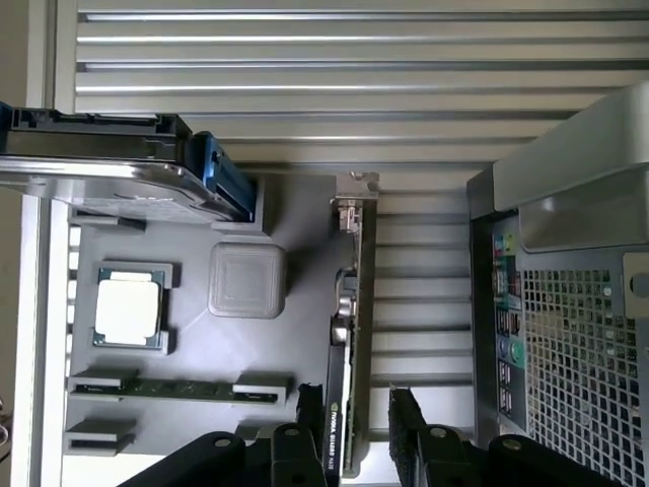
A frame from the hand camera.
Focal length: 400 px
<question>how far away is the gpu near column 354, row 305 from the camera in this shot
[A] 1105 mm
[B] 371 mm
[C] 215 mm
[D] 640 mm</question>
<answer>C</answer>
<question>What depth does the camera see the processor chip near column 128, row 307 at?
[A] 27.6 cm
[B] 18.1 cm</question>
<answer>A</answer>
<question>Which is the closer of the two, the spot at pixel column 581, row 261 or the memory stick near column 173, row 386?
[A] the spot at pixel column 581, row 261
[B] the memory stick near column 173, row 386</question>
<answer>A</answer>
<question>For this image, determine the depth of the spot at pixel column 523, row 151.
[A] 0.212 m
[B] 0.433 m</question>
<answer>A</answer>
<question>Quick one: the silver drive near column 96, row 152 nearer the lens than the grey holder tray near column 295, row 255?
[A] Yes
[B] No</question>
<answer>A</answer>
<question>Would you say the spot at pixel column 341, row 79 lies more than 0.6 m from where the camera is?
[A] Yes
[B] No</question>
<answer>B</answer>
